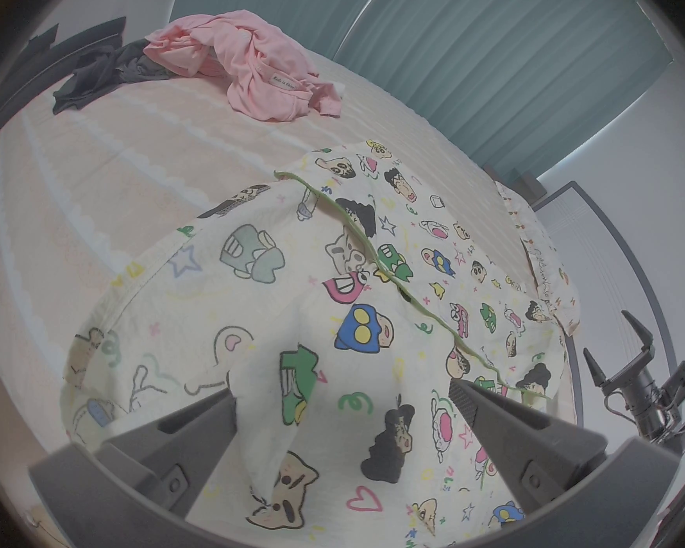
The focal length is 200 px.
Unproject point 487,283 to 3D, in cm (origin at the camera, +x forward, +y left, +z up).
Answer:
(29.1, -24.2, -1.3)

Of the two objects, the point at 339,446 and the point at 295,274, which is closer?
the point at 339,446

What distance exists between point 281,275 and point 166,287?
7.7 cm

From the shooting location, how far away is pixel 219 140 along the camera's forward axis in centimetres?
18.4

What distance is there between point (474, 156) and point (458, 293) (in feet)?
5.09

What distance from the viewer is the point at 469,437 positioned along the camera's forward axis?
14.2 centimetres

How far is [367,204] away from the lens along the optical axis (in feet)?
0.66

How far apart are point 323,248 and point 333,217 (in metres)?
0.04

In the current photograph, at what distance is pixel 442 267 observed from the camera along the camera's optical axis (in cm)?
25.0

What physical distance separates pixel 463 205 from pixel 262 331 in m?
0.50

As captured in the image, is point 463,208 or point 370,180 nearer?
point 370,180

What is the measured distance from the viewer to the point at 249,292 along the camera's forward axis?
0.418 ft

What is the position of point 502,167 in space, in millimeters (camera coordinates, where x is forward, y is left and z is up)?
(1190, -1219, 846)

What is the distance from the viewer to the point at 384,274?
18.2 centimetres

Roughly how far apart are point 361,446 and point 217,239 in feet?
0.56

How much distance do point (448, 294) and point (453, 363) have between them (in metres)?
0.08

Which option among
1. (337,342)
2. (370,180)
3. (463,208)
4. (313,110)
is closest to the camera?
(337,342)

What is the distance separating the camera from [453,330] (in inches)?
7.51

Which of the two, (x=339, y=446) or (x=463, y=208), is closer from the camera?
(x=339, y=446)

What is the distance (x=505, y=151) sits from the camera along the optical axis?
108.2cm

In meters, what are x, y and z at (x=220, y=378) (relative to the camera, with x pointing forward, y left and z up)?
(0.096, 0.069, -0.058)

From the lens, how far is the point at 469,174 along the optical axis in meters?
0.67

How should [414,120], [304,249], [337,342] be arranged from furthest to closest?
[414,120]
[304,249]
[337,342]
